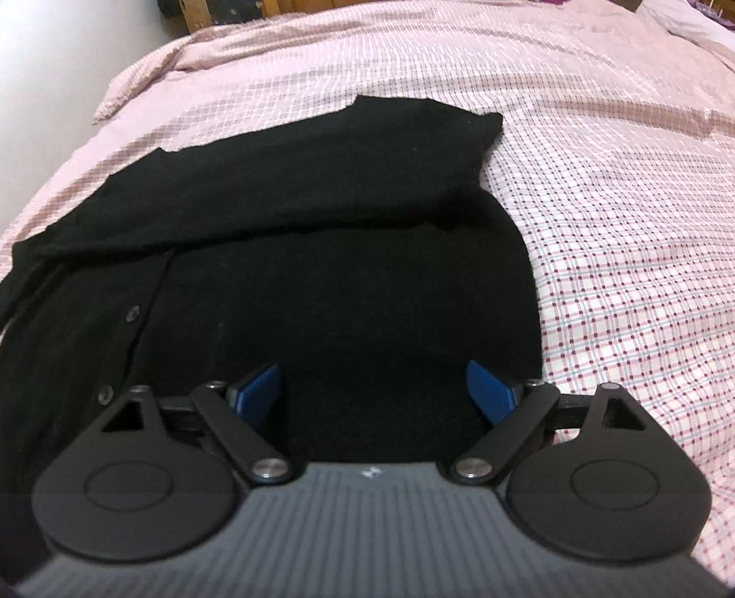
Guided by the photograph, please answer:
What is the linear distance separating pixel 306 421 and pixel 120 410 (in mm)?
79

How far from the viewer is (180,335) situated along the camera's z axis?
6.81 inches

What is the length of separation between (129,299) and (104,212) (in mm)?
181

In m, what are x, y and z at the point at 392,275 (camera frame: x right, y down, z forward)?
(0.013, -0.012, 0.175)

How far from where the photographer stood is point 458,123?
25.7 centimetres

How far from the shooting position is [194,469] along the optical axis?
0.169ft

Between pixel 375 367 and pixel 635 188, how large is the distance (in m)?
0.228

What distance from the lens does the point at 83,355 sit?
0.587 ft

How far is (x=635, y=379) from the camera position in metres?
0.120

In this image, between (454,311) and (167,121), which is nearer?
(454,311)

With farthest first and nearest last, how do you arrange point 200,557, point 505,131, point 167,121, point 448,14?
point 448,14, point 167,121, point 505,131, point 200,557

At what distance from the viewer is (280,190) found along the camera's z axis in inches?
9.32

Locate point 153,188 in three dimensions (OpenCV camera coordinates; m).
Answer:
(-0.225, -0.113, 0.297)

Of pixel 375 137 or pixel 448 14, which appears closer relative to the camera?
pixel 375 137

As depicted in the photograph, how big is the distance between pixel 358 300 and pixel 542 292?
94mm

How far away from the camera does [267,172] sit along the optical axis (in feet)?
0.856

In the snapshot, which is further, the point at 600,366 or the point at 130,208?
the point at 130,208

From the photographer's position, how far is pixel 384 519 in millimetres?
45

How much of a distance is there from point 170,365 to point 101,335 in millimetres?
82

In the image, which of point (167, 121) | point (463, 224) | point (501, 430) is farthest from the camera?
point (167, 121)

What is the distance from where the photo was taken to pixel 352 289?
174 millimetres

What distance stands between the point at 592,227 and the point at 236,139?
0.348m

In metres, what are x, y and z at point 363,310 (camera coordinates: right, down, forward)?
(-0.002, 0.005, 0.166)
